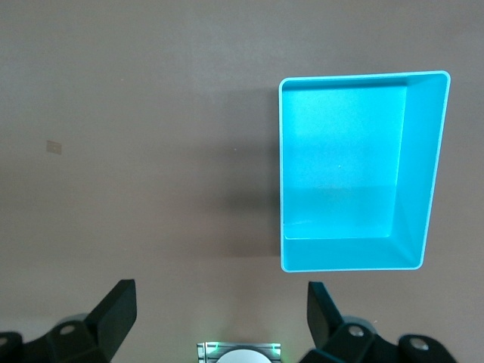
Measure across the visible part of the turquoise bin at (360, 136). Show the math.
Real size ≈ 25.4 cm
Edges: (280, 172), (436, 170)
Size in pixels = sqrt((436 - 280)^2 + (172 - 170)^2) = 156 px
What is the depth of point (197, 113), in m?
0.537
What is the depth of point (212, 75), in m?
0.517
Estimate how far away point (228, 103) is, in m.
0.530
